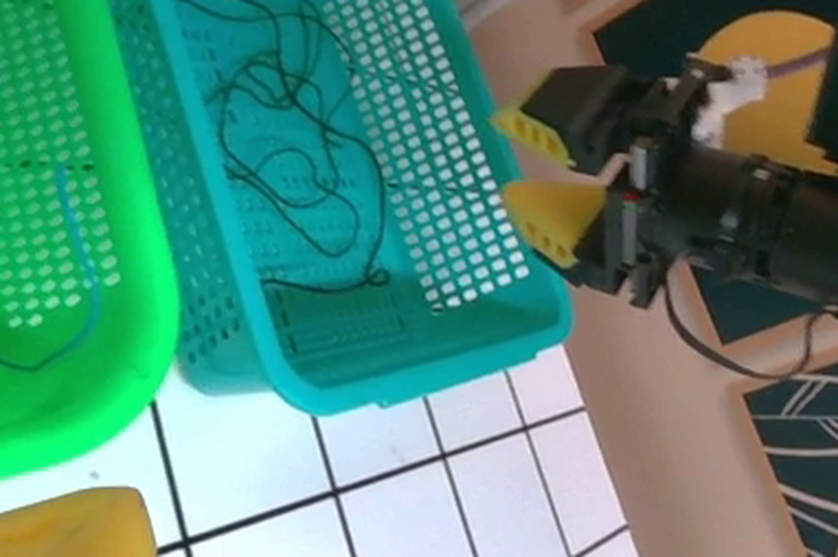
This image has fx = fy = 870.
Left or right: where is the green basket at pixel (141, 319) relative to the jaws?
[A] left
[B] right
A
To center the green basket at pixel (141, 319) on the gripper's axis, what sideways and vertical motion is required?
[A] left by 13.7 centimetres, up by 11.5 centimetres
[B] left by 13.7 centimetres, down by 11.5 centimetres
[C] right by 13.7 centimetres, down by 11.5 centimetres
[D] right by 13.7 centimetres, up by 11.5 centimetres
B
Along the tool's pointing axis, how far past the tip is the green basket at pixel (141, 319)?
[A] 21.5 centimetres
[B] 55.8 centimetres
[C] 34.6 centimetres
A
